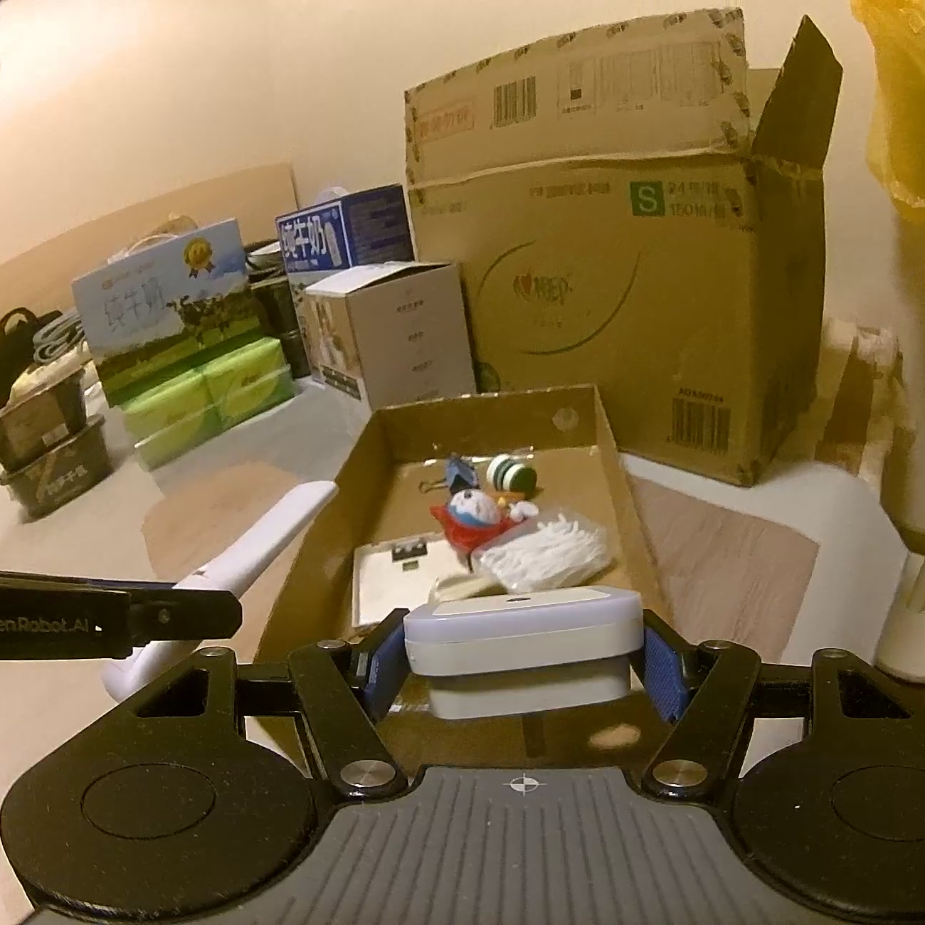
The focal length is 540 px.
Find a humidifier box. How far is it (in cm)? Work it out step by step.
Position in the image: (546, 650)
Endpoints: (410, 665), (643, 640)
Size in the image = √((643 − 410)² + (665 − 640)²) = 234 px
Actual size ≈ 5.2 cm
Distance = focal length × actual size / size in the image = 540 × 5.2 / 234 = 12.0 cm
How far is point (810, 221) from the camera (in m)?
0.41
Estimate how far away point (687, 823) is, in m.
0.05
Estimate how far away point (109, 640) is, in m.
0.12
